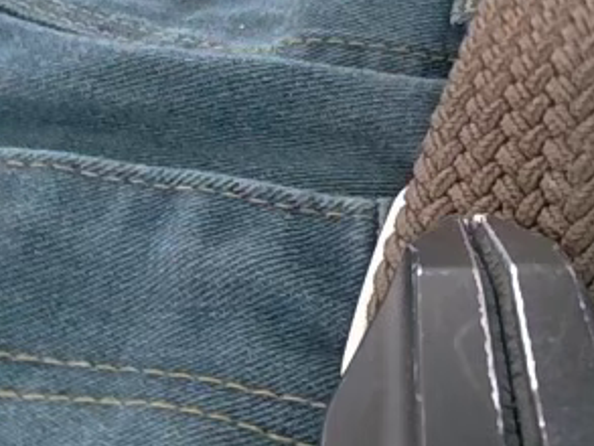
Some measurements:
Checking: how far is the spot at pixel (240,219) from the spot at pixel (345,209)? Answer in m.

0.017 meters.

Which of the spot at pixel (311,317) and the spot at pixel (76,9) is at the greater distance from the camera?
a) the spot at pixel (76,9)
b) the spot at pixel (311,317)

a) the spot at pixel (76,9)

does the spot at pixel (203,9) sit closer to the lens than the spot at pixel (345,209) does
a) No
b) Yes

a) No

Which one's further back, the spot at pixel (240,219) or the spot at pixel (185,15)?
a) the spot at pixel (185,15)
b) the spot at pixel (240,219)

a) the spot at pixel (185,15)

